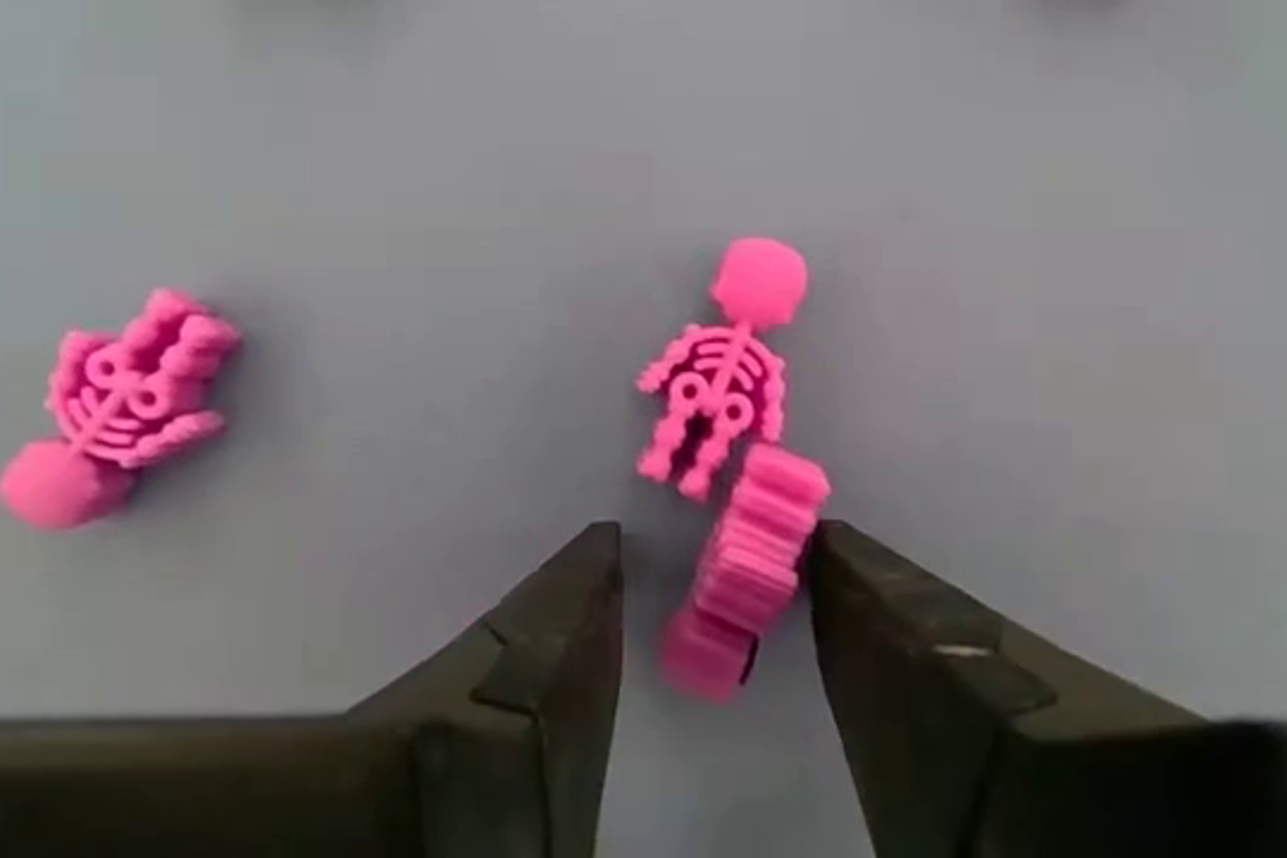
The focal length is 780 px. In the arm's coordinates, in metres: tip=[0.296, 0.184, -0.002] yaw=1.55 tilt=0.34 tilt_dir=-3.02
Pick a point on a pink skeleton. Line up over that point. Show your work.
Pink skeleton: pixel (742, 573)
Where the gripper would land: (724, 563)
Gap right in the image ≈ 0.002 m
Gap up in the image ≈ 0.001 m
Image right, in the arm's axes = (cos(yaw), sin(yaw)) = (cos(1.55), sin(1.55)) = (0.021, 1.000)
Image up, in the arm's axes = (-sin(yaw), cos(yaw)) = (-1.000, 0.021)
Move = gap right × image right + gap up × image up = 0.002 × (0.021, 1.000) + 0.001 × (-1.000, 0.021) = (-0.001, 0.002) m
Goal = tip + move = (0.296, 0.184) + (-0.001, 0.002) = (0.295, 0.186) m
Length of the move = √((-0.001)² + 0.002²) = 0.002 m
Lined up before the move (within 0.02 m)? 0.002 < 0.02, so yes
